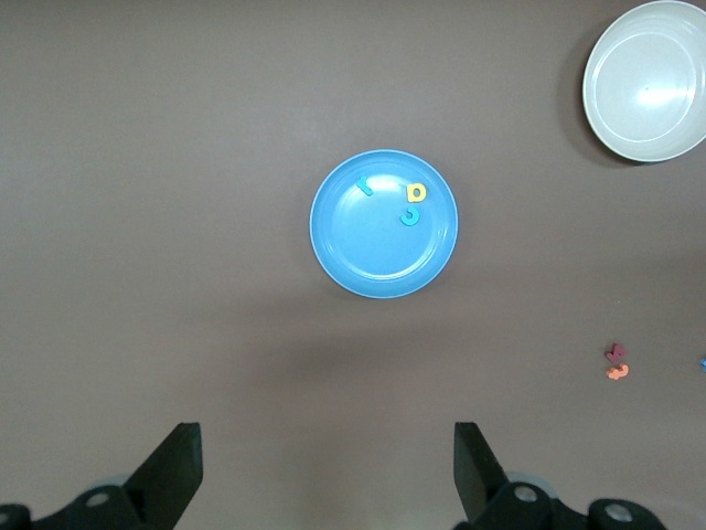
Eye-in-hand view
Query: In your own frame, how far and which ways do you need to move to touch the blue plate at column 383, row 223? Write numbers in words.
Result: Right by five centimetres, up by nine centimetres, forward by forty-three centimetres
